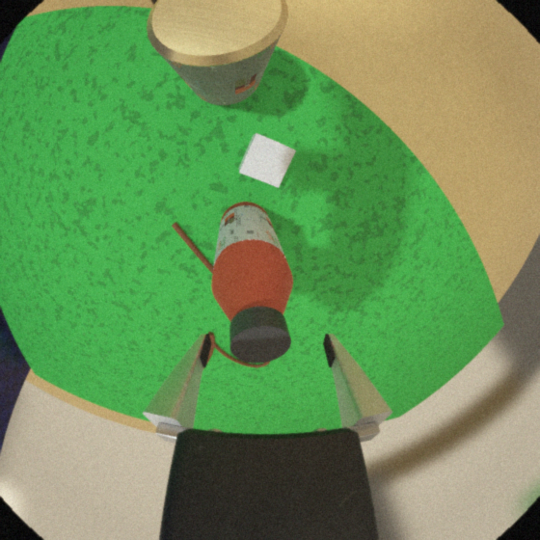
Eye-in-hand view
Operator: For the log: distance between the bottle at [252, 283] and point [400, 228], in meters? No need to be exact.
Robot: Approx. 0.25m
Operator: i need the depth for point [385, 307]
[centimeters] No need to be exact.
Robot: Approx. 35cm
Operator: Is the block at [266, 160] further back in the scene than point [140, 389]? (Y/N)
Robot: N
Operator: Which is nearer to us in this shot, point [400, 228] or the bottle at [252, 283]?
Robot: The bottle at [252, 283]
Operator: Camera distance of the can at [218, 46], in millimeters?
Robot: Approx. 55mm
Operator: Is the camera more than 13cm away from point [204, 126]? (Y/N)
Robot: Y
